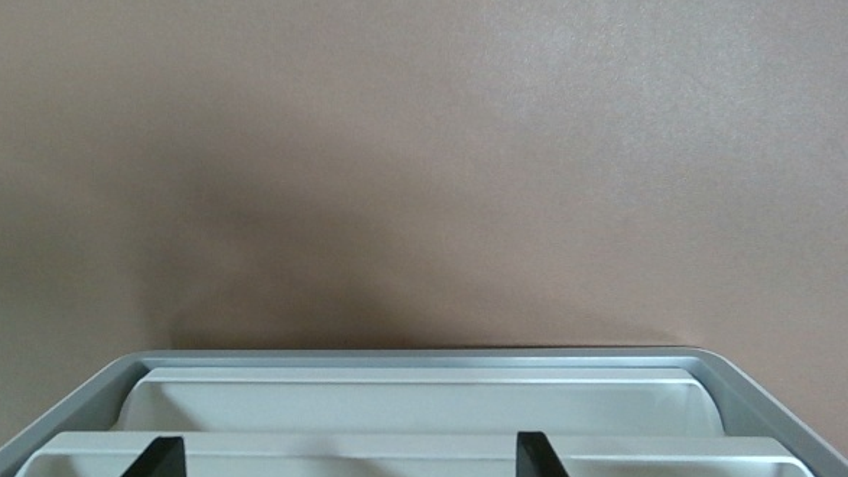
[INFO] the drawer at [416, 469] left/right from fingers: 0.02m to the right
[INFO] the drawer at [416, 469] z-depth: 0.18m
